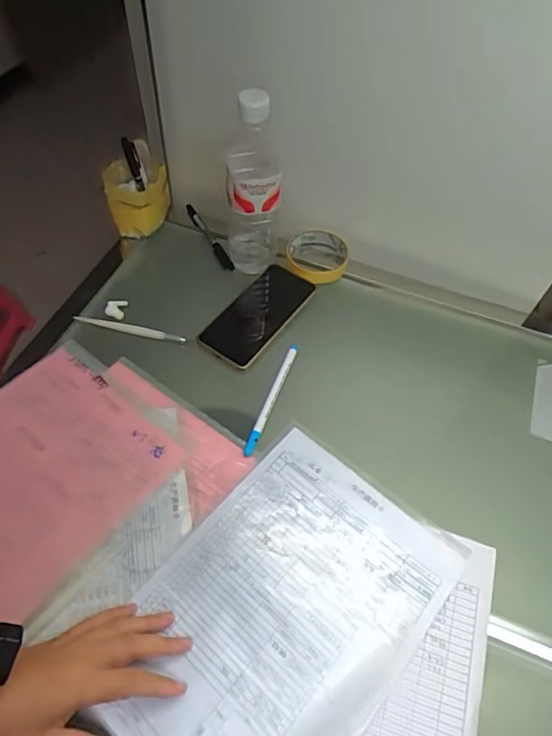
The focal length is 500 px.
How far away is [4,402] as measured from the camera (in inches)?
20.84

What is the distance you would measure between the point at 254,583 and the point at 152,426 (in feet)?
0.63

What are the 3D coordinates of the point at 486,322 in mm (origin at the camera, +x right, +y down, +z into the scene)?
(279, -60, 665)

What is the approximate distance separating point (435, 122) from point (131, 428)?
0.42 metres

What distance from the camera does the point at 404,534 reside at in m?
0.48

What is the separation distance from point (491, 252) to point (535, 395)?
0.20m

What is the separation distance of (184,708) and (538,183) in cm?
58.4

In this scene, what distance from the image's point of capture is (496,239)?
60.3 centimetres

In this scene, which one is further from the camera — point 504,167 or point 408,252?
point 408,252

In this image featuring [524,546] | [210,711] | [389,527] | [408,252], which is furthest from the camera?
[524,546]

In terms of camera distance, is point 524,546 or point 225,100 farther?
point 524,546

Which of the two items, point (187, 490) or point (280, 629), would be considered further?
point (187, 490)

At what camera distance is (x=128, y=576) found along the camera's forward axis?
45.5cm

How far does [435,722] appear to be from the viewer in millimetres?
402

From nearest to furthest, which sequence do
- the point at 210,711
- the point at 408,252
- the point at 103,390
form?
the point at 210,711 → the point at 103,390 → the point at 408,252

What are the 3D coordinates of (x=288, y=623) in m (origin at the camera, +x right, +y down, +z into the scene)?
(0.011, 0.221, 0.433)

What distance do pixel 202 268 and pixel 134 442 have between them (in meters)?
0.26

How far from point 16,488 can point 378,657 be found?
368mm

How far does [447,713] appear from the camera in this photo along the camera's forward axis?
408mm

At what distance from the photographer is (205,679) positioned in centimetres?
40.9

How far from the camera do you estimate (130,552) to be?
46.6 cm

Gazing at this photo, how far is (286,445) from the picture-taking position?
20.56 inches

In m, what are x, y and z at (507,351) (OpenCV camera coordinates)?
(0.305, -0.021, 0.661)
